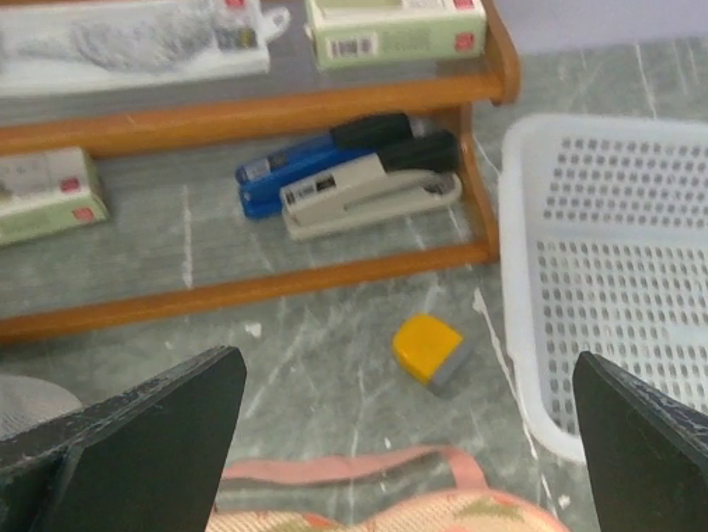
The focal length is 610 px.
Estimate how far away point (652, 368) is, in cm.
46.8
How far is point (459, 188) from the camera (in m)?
0.519
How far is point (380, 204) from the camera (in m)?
0.499
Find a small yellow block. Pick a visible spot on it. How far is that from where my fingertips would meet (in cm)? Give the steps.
Where the fingertips would meet: pixel (406, 363), depth ~ 14.9 cm
Small yellow block: pixel (428, 348), depth ~ 44.3 cm
Ahead = object depth - fingertip depth = 44.3 - 14.9 = 29.4 cm
Right of the fingertips ~ 0.4 cm
Down from the fingertips ~ 2.4 cm
Straight-line distance = sqrt(ahead**2 + right**2 + down**2) = sqrt(29.4**2 + 0.4**2 + 2.4**2) = 29.5 cm
